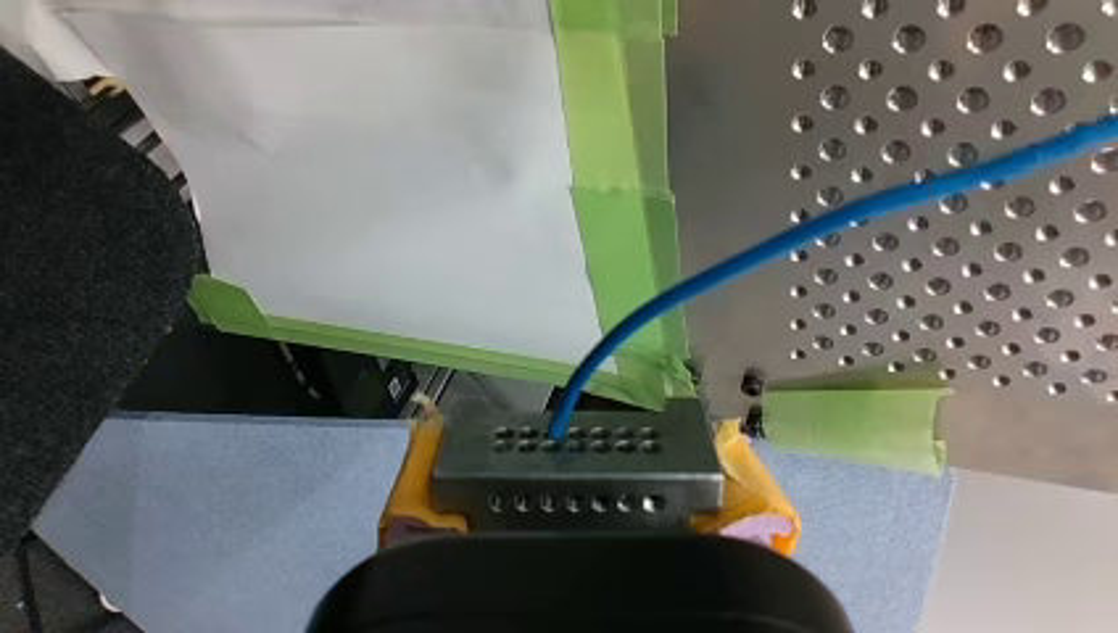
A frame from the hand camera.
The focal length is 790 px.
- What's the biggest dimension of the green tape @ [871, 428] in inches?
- 3.0 inches.
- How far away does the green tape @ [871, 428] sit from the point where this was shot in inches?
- 14.2 inches.
